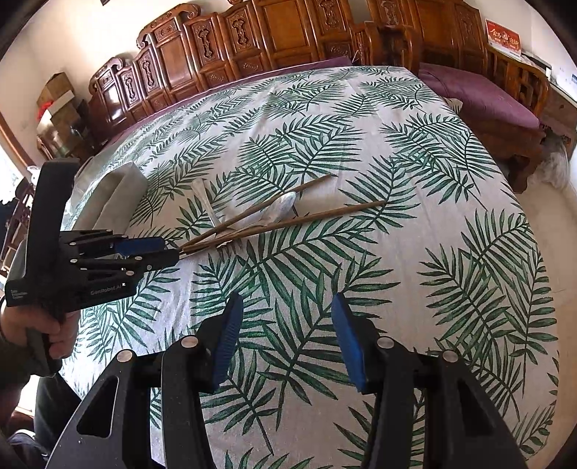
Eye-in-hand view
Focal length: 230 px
Q: Estimate depth: the spot at pixel column 452, row 302.
A: 14 cm
Q: The spot at pixel column 398, row 212 and the spot at pixel column 311, row 438: which of them is farther from the lens?
A: the spot at pixel column 398, row 212
Q: Where along the depth axis is the spot at pixel column 241, row 281, counting from the camera?
A: 19 cm
